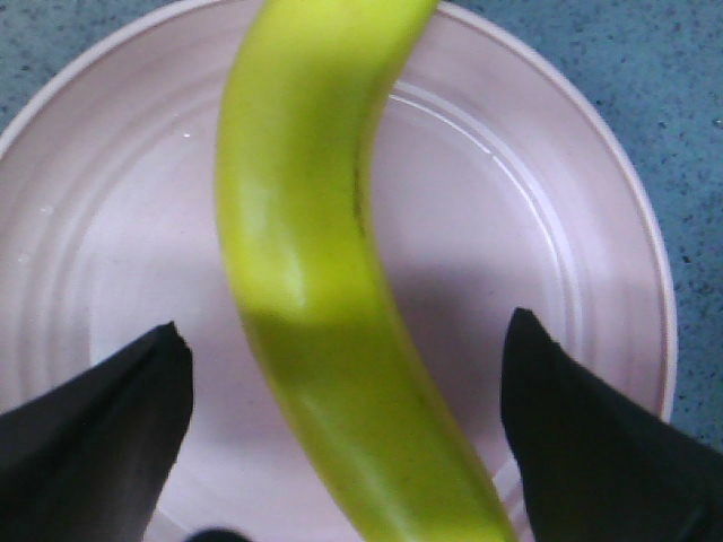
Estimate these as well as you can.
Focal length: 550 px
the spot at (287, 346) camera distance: 12.9 centimetres.
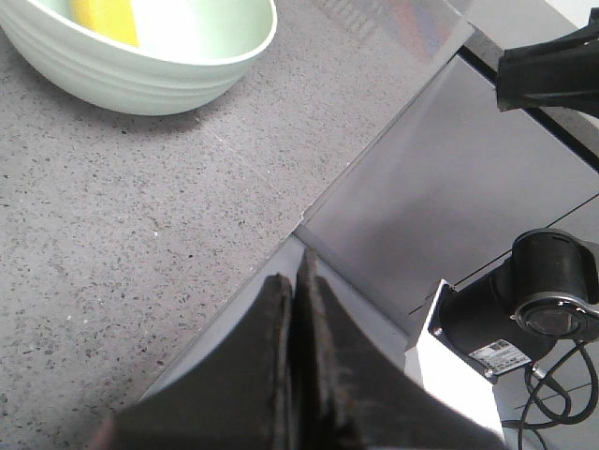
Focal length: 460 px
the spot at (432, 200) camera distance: 112.3 centimetres.
